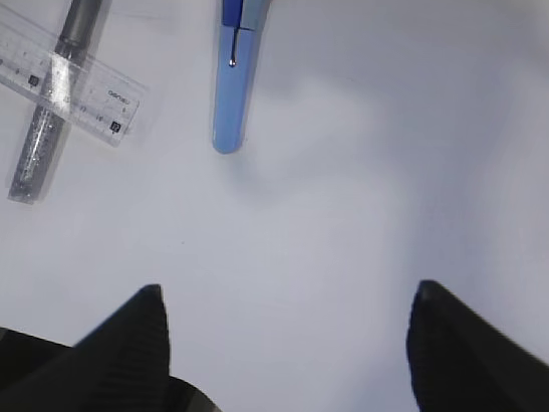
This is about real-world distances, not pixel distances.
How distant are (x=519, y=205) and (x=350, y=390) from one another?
0.501 feet

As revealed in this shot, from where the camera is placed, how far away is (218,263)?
306 mm

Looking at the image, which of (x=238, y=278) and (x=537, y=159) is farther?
(x=238, y=278)

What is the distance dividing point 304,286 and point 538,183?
0.147 m

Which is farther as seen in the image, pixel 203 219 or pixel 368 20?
pixel 203 219

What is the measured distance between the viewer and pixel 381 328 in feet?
0.996

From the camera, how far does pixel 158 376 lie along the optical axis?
0.367ft

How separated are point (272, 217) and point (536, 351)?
178 mm

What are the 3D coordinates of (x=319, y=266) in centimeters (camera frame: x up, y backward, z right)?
(-3.7, -29.9, 2.7)

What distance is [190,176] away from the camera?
29.5cm

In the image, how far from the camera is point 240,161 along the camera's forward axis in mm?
290

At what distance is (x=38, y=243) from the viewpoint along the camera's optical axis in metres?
0.316

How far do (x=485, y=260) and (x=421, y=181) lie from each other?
61 millimetres

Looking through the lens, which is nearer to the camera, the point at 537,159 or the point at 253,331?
the point at 537,159

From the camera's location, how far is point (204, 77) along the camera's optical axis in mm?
280

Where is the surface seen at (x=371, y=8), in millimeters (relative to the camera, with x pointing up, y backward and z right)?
(106, -261, 52)

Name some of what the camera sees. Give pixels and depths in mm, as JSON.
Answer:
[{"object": "blue scissors", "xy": [237, 52], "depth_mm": 269}]

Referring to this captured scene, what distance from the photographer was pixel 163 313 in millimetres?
116
